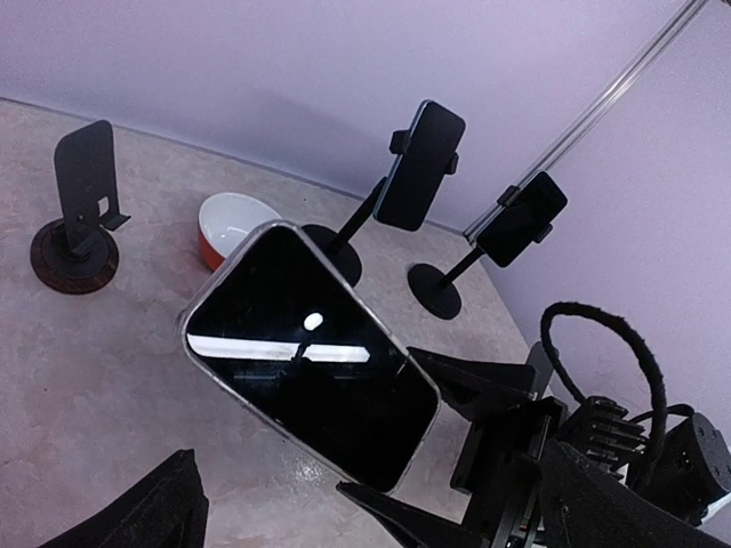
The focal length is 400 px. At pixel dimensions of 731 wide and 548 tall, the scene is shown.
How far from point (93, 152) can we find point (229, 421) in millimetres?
257

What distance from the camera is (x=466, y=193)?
0.899 meters

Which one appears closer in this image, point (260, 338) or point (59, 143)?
point (260, 338)

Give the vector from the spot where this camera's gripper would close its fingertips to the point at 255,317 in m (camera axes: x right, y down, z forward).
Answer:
(-0.047, -0.033, 0.067)

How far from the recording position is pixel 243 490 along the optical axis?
0.291m

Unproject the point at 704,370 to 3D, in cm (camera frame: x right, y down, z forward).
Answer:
(64.3, 18.3, 56.5)

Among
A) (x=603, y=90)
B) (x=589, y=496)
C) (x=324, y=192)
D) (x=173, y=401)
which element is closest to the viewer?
(x=589, y=496)

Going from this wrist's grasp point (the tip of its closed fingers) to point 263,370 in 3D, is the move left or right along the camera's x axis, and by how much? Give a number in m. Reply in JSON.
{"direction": "left", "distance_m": 0.045}

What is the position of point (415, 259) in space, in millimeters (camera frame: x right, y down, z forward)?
(88, -27, 732)

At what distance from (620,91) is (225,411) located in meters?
0.991

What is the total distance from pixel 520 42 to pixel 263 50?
0.446 m

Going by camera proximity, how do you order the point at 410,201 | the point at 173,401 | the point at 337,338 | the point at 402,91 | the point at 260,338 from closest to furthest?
the point at 260,338 < the point at 337,338 < the point at 173,401 < the point at 410,201 < the point at 402,91

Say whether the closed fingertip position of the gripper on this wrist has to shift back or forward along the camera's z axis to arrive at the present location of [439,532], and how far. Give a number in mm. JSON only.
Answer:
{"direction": "forward", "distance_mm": 69}

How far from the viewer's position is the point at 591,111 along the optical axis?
0.788 meters

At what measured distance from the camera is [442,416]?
19.70 inches

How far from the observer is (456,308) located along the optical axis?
26.62 inches

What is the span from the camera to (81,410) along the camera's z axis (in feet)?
0.811

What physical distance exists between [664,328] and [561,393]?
26.3 cm

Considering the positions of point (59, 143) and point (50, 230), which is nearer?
point (59, 143)

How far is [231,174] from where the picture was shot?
22.10 inches

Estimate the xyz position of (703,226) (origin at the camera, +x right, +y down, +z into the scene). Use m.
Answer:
(0.665, -0.095, 0.600)

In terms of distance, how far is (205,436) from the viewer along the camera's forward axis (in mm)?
303

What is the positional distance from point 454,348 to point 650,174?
57.9 centimetres

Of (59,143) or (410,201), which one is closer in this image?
(59,143)

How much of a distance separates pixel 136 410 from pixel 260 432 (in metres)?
0.114

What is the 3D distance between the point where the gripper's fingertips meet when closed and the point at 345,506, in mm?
294

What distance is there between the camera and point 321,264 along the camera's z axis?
0.184m
